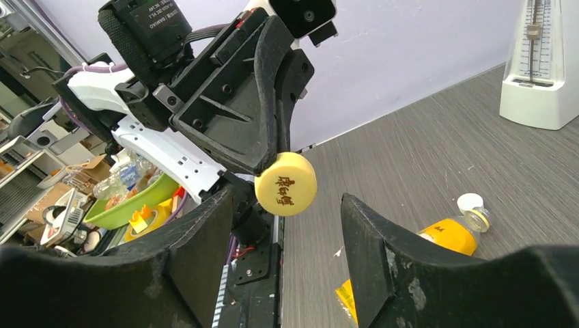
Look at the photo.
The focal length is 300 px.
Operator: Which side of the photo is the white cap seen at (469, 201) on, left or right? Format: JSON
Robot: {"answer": "right"}
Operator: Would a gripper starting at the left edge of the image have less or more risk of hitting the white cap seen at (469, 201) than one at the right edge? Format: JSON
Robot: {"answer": "less"}
